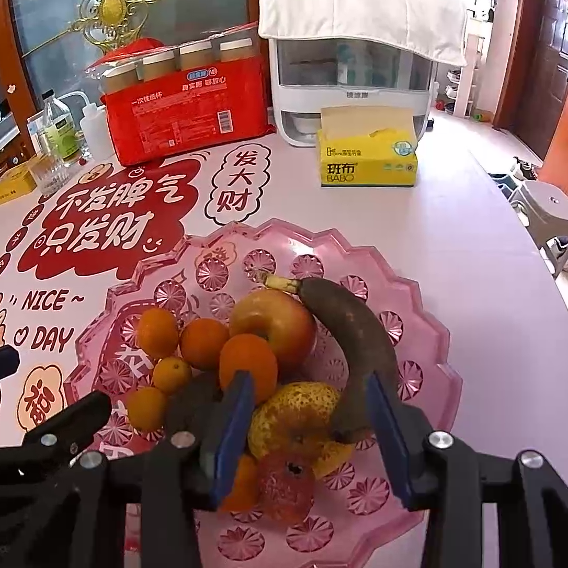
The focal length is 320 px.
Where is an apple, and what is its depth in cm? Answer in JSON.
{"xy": [275, 322], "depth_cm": 21.5}
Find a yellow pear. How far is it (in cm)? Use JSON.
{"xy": [296, 414], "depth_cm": 17.6}
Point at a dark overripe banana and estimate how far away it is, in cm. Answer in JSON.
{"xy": [356, 322], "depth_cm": 21.5}
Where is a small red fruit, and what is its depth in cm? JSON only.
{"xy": [284, 488], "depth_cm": 14.2}
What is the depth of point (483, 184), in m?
0.428
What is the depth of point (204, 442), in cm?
7.6
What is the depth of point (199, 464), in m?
0.071
